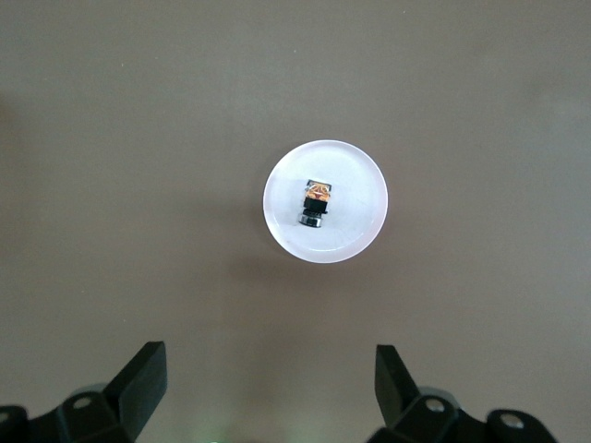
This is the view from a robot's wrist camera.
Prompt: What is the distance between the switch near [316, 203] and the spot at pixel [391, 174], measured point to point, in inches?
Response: 5.0

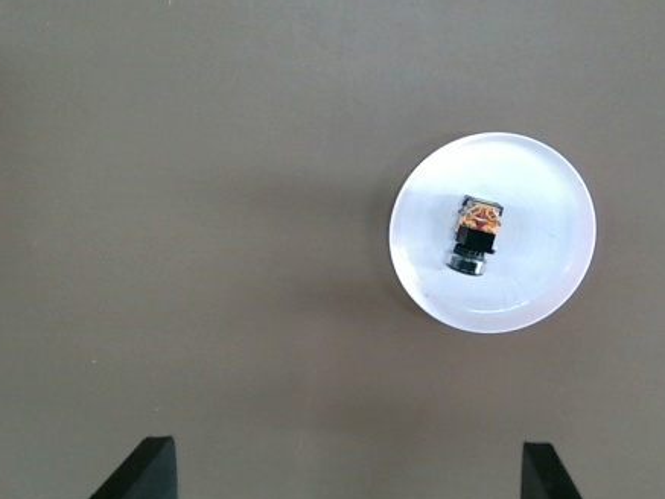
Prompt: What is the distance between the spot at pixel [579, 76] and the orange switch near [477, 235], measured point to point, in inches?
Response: 6.5

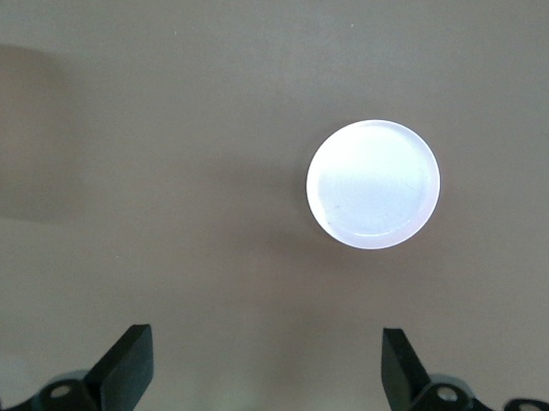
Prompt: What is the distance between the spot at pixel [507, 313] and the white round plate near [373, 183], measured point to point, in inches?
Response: 11.6

